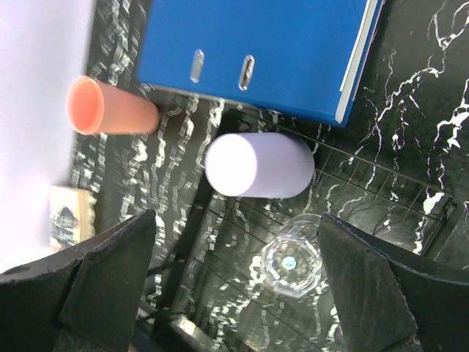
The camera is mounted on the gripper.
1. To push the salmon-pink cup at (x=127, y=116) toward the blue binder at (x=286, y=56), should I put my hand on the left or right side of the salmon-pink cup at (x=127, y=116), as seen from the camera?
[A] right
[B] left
B
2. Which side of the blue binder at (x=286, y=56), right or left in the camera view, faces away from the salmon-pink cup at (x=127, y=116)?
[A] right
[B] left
A
